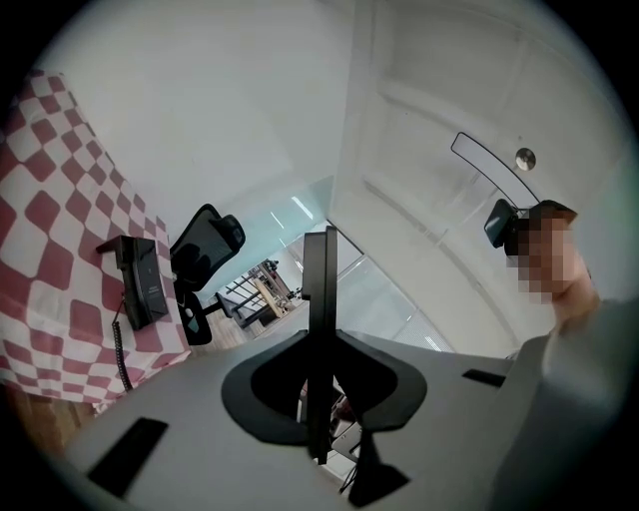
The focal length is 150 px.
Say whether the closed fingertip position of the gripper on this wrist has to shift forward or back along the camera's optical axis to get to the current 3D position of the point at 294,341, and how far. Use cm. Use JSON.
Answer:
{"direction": "back", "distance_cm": 2.7}

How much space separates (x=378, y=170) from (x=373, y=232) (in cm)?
110.9

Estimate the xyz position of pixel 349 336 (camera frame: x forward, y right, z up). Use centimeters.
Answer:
(8.8, 2.0, -5.0)

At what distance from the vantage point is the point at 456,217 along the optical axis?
1.650 m

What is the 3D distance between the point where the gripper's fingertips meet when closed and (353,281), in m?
2.095

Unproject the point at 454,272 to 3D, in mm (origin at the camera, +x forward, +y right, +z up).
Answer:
(2027, 2290, -254)

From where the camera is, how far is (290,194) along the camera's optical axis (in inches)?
64.93

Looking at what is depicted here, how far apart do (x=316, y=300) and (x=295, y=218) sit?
6.607ft

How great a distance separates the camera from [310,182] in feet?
5.571

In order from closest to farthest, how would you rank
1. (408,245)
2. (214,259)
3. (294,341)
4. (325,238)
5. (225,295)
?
(294,341) < (325,238) < (214,259) < (408,245) < (225,295)

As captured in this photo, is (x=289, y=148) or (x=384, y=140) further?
(x=384, y=140)

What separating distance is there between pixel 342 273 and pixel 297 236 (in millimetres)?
909

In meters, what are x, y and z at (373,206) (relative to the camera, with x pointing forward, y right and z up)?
(2.669, 1.047, 0.976)

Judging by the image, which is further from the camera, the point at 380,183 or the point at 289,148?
the point at 380,183

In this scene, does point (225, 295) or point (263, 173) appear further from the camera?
point (225, 295)

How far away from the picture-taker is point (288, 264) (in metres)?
3.511

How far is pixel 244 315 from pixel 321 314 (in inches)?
138.57

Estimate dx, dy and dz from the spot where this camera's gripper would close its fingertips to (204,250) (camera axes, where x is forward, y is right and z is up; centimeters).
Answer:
(87.1, -86.5, 11.3)

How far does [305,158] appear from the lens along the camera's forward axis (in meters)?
1.410

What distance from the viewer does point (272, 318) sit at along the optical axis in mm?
2903

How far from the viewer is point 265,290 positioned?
110.50 inches

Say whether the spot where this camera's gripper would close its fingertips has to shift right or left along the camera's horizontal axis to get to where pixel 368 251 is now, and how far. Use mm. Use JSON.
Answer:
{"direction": "right", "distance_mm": 789}

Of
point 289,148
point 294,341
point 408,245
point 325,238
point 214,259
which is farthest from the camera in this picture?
point 408,245

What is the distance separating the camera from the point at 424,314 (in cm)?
186.4

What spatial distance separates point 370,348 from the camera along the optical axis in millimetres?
73

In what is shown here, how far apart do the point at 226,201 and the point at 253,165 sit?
1.335ft

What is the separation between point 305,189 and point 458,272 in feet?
9.118
